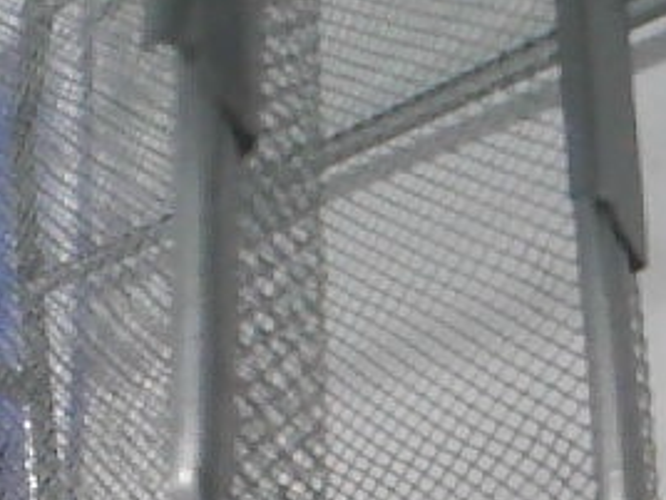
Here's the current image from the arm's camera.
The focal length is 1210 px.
In camera coordinates, the point at (x=582, y=103) has a depth of 144 millimeters.
The point at (x=413, y=307) appears at a camera distance of 239 millimeters.
The depth of the point at (x=224, y=284) is 108 millimeters.
Looking at the point at (x=185, y=337) and the point at (x=411, y=162), the camera sits closer to the point at (x=185, y=337).
In this image, the depth of the point at (x=657, y=46) is roughly 213 millimeters.
distance from the point at (x=582, y=103) to the point at (x=224, y=284) is roughly 56 millimeters
The distance from the camera to the point at (x=398, y=312) is 242 millimeters.
distance from the point at (x=413, y=307) to the point at (x=411, y=162) is roughly 30 millimeters
